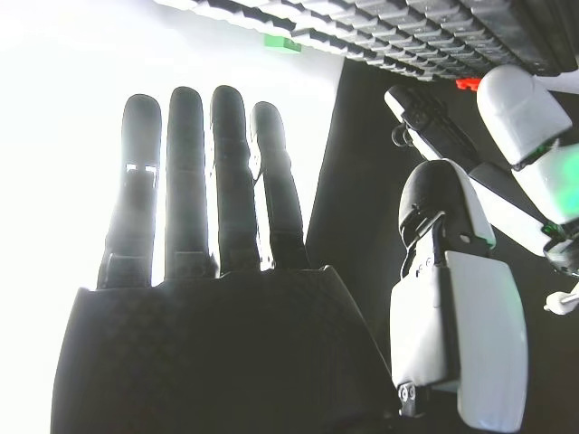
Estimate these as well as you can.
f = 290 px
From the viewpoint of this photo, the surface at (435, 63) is 22 centimeters away.
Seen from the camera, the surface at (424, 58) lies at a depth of 21 centimeters.
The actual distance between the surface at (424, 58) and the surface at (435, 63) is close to 2 centimeters.
